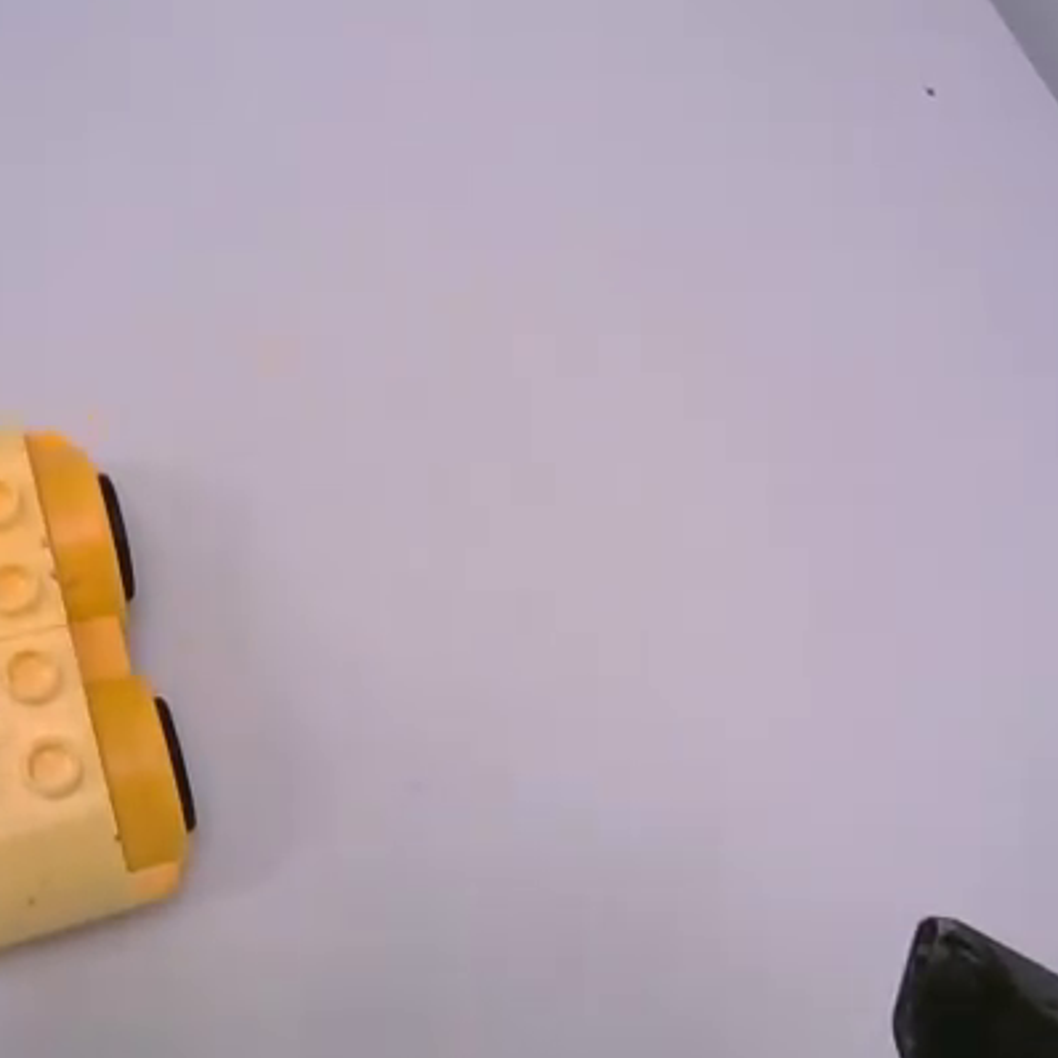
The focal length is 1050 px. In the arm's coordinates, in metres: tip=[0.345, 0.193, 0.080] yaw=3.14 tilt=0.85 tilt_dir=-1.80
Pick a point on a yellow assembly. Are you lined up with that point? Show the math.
Yellow assembly: pixel (3, 796)
Where the gripper would land if lowered straight down: (253, 998)
Error right in the picture: about -0.045 m
Error up in the picture: about 0.030 m
Picture right, in the arm's axes = (cos(yaw), sin(yaw)) = (cos(3.14), sin(3.14)) = (-1.000, 0.002)
Picture up, in the arm's axes = (-sin(yaw), cos(yaw)) = (-0.002, -1.000)
Move = error right * picture right + error up * picture up = -0.045 * (-1.000, 0.002) + 0.030 * (-0.002, -1.000) = (0.045, -0.030) m
New position = tip + move = (0.345, 0.193) + (0.045, -0.030) = (0.390, 0.163) m
Length of the move = sqrt(0.045^2 + (-0.030)^2) = 0.054 m
Lined up (within 0.02 m)? 0.054 >= 0.02, so no
